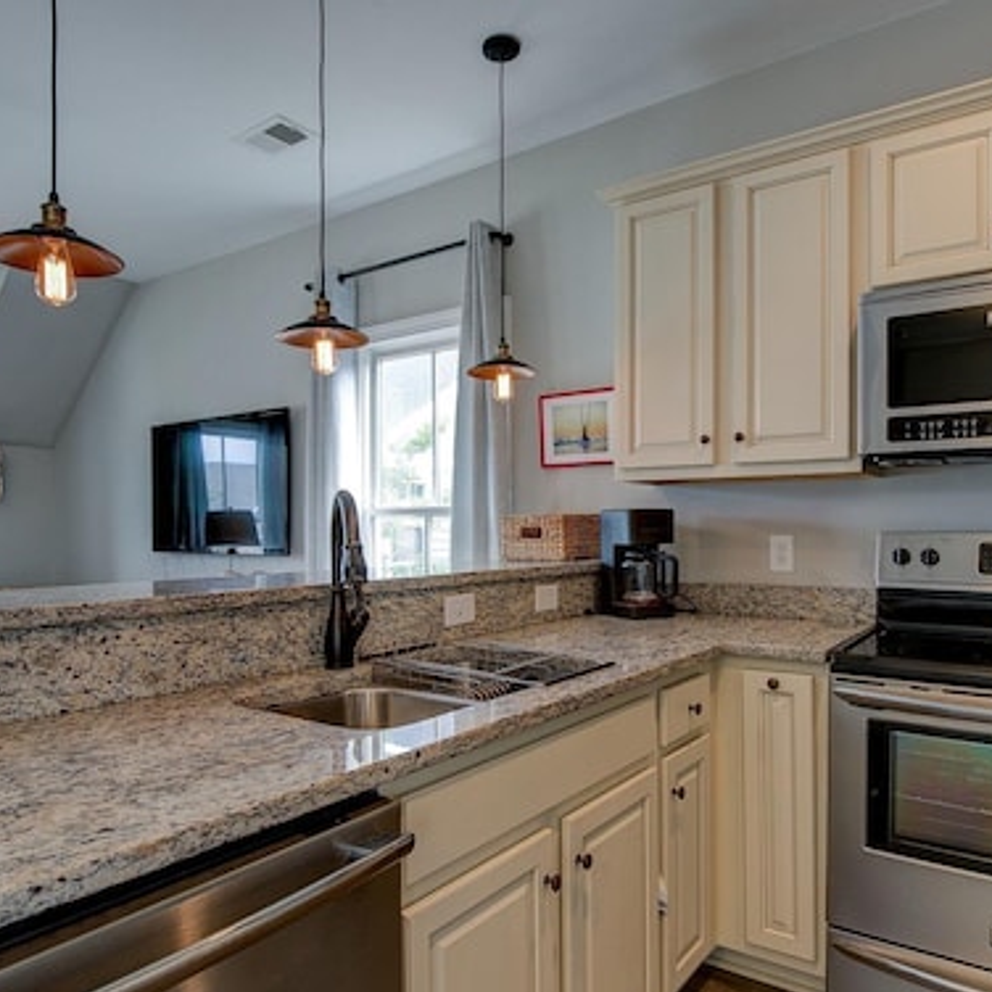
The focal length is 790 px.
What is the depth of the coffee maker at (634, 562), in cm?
269.1
